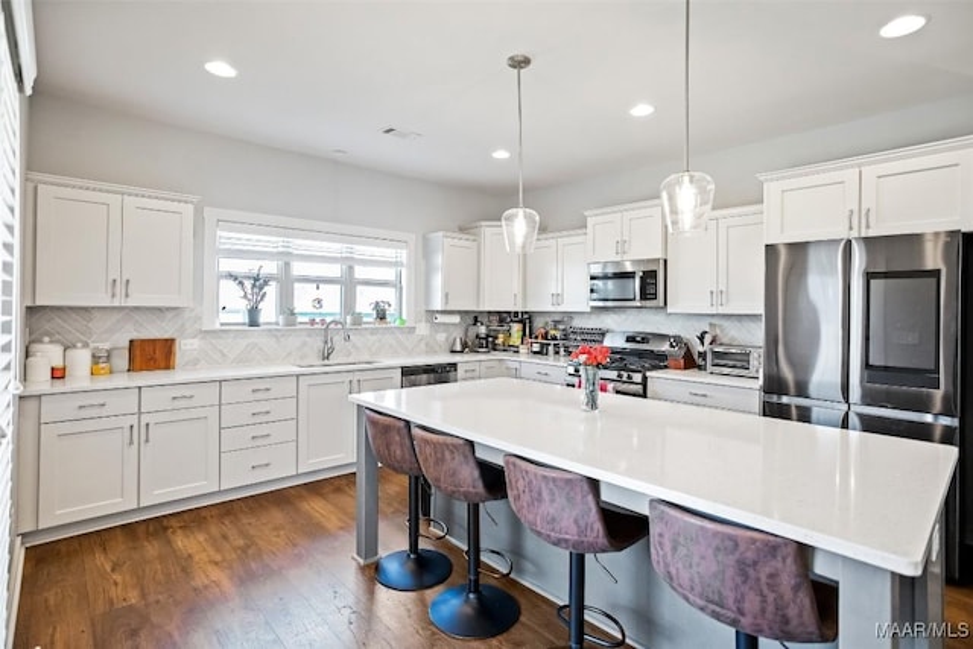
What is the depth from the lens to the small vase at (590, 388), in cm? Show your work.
Edge pixels: (589, 365), (590, 411)
Actual size parallel to the image plane ~ 22.4 cm
Size in pixels = sqrt((590 - 589)**2 + (411 - 365)**2) = 46 px
Focal length ~ 530 px
Depth = focal length * actual size / size in pixels = 530 * 22.4 / 46 = 258.1 cm
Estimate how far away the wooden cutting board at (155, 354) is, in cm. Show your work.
Edge pixels: (128, 354), (176, 354)
Actual size parallel to the image plane ~ 35.6 cm
Size in pixels = 176 - 128 = 48 px
Depth = focal length * actual size / size in pixels = 530 * 35.6 / 48 = 393.1 cm
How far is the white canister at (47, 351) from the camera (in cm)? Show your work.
Edge pixels: (30, 342), (64, 376)
Actual size parallel to the image plane ~ 30.2 cm
Size in pixels = sqrt((64 - 30)**2 + (376 - 342)**2) = 48 px
Depth = focal length * actual size / size in pixels = 530 * 30.2 / 48 = 333.5 cm
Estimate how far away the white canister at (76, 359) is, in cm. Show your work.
Edge pixels: (77, 343), (77, 378)
Actual size parallel to the image plane ~ 23.5 cm
Size in pixels = 378 - 343 = 35 px
Depth = focal length * actual size / size in pixels = 530 * 23.5 / 35 = 355.9 cm
